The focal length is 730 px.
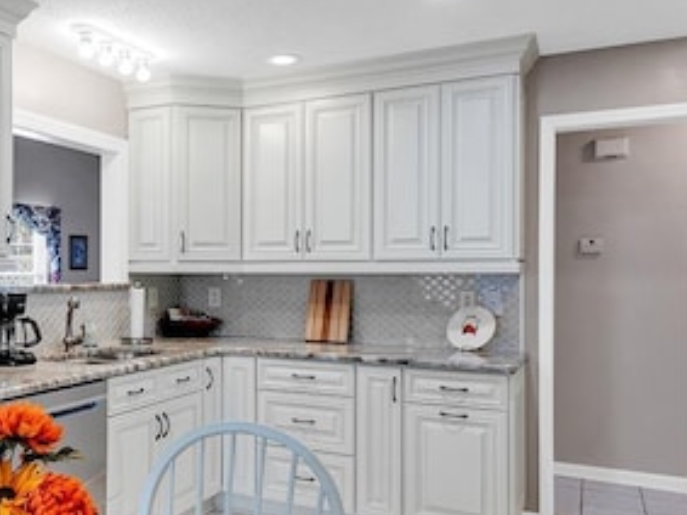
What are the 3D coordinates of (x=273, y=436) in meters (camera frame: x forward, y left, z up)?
(1.87, 0.18, -0.45)

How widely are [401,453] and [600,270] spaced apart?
7.18 ft

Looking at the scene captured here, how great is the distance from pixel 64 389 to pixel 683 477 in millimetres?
3973

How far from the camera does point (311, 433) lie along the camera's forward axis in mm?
3860

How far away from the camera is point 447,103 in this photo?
3989 mm

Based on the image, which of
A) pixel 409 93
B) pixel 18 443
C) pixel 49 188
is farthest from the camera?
pixel 49 188

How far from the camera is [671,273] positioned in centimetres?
517

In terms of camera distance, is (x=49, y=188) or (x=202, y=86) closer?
(x=202, y=86)

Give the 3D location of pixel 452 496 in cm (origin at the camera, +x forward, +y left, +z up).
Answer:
(365, -48, -113)

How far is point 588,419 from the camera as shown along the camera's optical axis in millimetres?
5244

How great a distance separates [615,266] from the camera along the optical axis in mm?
5239

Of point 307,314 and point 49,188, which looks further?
point 49,188

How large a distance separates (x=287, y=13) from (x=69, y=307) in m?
1.86

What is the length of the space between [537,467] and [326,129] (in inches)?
83.0

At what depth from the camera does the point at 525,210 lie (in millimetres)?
4105

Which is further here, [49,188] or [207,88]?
[49,188]

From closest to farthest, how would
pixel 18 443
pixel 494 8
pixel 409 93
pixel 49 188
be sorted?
pixel 18 443 < pixel 494 8 < pixel 409 93 < pixel 49 188

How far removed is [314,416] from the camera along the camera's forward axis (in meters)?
3.87

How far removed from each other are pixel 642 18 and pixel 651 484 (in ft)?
9.59

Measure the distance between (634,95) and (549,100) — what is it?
0.37m

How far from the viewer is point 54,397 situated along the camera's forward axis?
267 cm

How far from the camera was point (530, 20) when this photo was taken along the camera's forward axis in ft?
11.7

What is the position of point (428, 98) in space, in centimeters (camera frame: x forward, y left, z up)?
(403, -40, 82)
